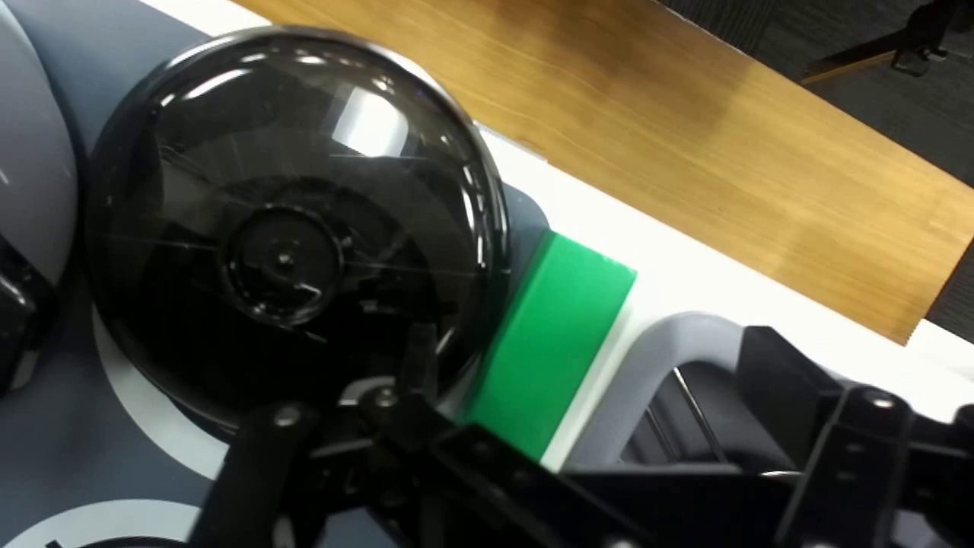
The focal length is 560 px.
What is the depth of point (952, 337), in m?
1.156
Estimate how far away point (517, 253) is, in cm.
17.4
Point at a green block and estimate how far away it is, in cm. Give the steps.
Pixel: (552, 343)
Endpoints: (502, 324), (589, 367)
Apparent span = √((589 - 502)² + (367 - 324)²) = 97 px
Physical span ≈ 3.0 cm
Depth = focal length · physical span / apparent span = 560 · 3.0 / 97 = 17.3 cm
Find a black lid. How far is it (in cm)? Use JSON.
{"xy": [296, 189], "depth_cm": 15.3}
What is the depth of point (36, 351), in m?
0.122
